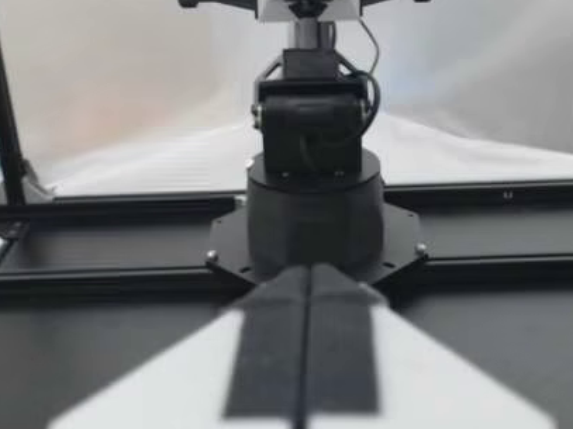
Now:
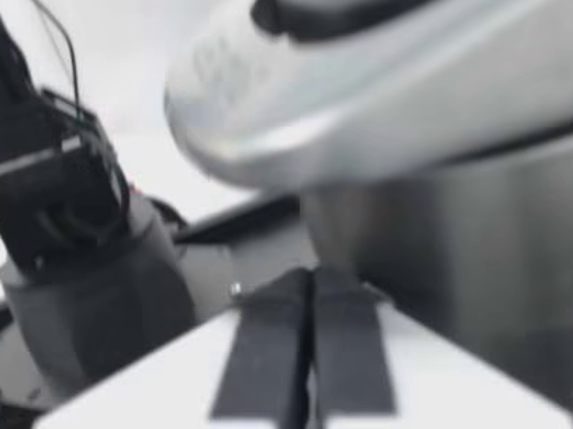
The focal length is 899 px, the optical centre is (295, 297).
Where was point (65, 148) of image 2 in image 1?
[341, 98]
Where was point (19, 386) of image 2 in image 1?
[232, 260]
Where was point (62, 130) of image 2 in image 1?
[346, 77]
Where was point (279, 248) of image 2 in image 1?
[457, 223]
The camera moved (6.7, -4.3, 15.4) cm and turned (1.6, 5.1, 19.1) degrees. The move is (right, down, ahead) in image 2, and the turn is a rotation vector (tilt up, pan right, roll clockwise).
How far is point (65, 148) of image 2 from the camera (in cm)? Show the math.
Same point in image 1: (341, 98)
Lens distortion: small
Corrected for the turn = (341, 98) rotated by (-1.6, -5.1, -19.1) degrees = (199, 132)
Parallax in x = 199 - 65 = 134 px
Pixels from centre = 199 - 295 = -96 px
Depth = (focal length * move right - pixels from centre * move ahead) / parallax = (899 * 6.7 - (-96) * 15.4) / 134 = (6023.3 - (-1478.4)) / 134 = 7501.7 / 134 = 56.0 cm
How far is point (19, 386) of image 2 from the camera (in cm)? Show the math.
Same point in image 1: (232, 260)
Lens distortion: small
Corrected for the turn = (232, 260) rotated by (-1.6, -5.1, -19.1) degrees = (148, 321)
Parallax in x = 148 - 19 = 129 px
Pixels from centre = 148 - 295 = -147 px
Depth = (focal length * move right - pixels from centre * move ahead) / parallax = (899 * 6.7 - (-147) * 15.4) / 129 = (6023.3 - (-2263.8)) / 129 = 8287.1 / 129 = 64.2 cm
